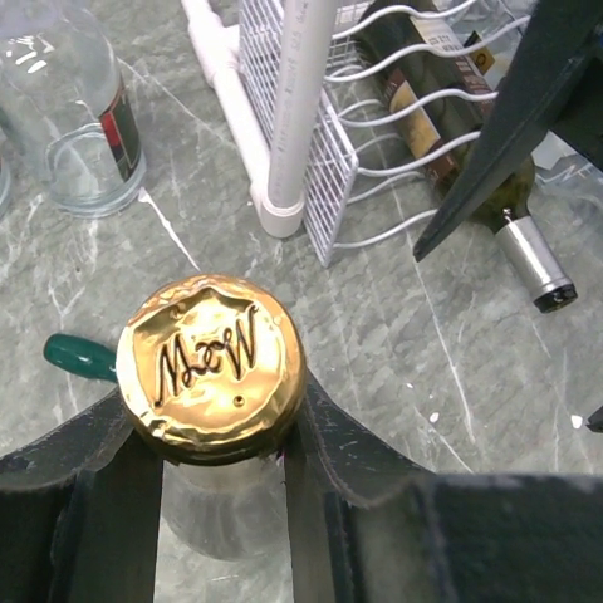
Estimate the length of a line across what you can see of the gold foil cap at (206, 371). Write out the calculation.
True size ≈ 3.3 cm
Edges: (122, 394), (300, 346)
Size in the image = √((300 - 122)² + (394 - 346)²) = 184 px
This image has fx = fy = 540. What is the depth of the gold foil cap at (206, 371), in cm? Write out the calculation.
Distance = focal length × true size / size in the image = 540 × 3.3 / 184 = 9.7 cm
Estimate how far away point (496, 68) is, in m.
0.455
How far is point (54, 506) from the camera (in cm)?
3.3
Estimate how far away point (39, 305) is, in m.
0.430
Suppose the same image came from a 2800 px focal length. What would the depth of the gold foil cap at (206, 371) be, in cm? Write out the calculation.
Distance = focal length × true size / size in the image = 2800 × 3.3 / 184 = 50.2 cm
